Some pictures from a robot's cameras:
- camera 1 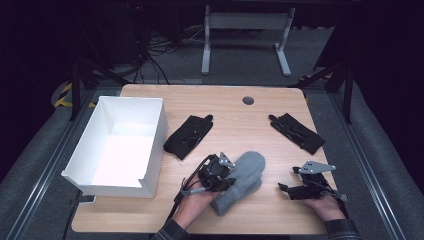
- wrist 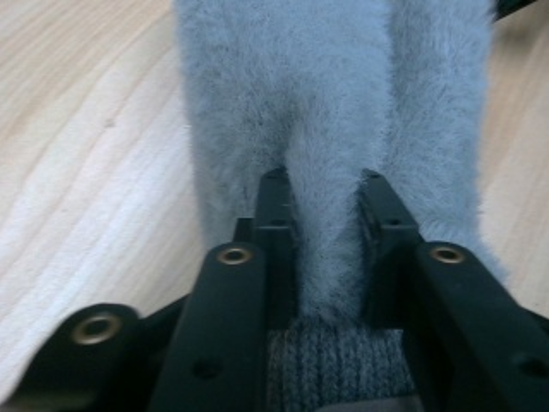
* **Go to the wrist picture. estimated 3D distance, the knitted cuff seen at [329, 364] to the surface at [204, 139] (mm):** 76
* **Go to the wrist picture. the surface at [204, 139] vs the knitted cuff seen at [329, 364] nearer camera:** knitted cuff seen at [329, 364]
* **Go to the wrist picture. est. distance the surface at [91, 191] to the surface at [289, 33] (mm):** 97
